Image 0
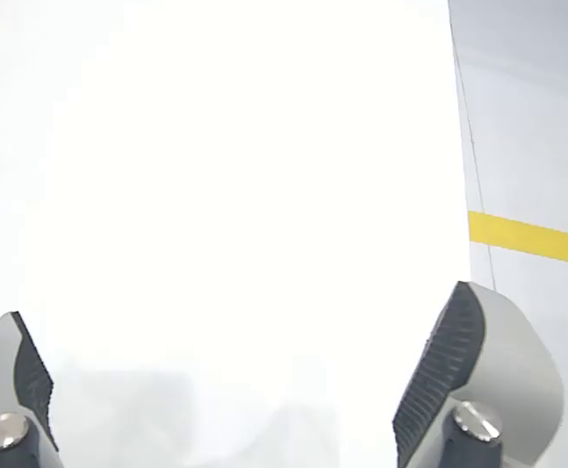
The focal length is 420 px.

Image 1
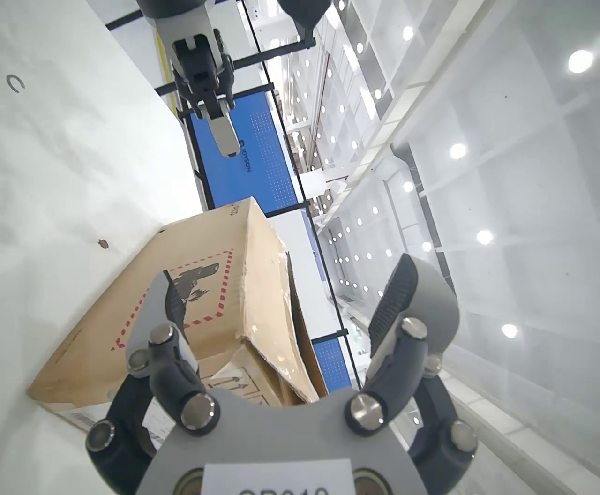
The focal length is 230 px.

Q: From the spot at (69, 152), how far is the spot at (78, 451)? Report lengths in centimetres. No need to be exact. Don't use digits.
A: Twenty-nine centimetres.
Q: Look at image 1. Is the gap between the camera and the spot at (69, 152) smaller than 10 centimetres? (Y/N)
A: N.
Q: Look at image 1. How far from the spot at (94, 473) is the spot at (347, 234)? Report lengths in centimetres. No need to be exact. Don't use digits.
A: Seven hundred forty-four centimetres.
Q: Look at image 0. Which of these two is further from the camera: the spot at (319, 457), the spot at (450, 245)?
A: The spot at (450, 245).
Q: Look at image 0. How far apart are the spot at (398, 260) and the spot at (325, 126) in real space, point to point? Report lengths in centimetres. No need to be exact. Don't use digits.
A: Ten centimetres.
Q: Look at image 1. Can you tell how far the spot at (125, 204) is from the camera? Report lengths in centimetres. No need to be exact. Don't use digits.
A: Thirty-one centimetres.
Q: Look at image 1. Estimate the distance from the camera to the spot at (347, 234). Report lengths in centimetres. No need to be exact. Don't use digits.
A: Seven hundred thirty-three centimetres.
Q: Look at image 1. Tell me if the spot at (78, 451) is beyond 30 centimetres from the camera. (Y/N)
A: N.
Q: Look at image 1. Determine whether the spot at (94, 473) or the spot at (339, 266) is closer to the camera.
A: The spot at (94, 473).
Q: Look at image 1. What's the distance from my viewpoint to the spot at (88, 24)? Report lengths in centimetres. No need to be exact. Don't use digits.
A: Thirty centimetres.
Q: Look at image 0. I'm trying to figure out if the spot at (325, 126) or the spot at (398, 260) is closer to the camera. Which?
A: The spot at (398, 260).
